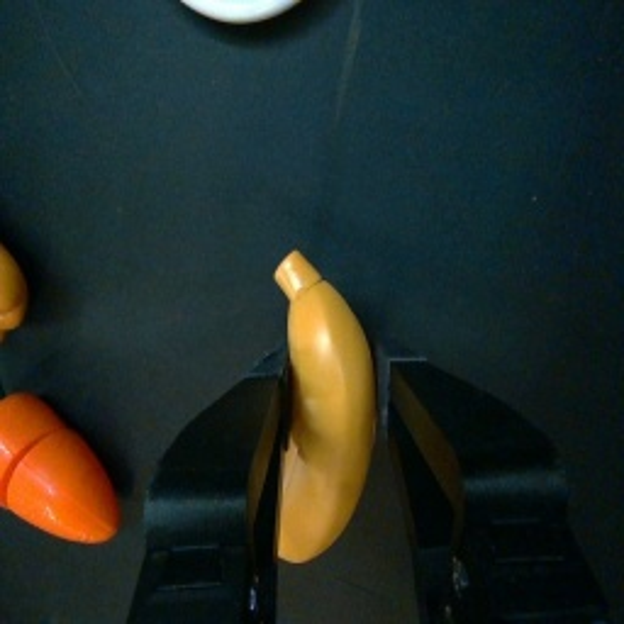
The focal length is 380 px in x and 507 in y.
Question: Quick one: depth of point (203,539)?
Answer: 6.3 cm

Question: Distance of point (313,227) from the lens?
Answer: 14.3 cm

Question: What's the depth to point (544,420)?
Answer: 14.0 cm

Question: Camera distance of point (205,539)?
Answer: 6.3 cm

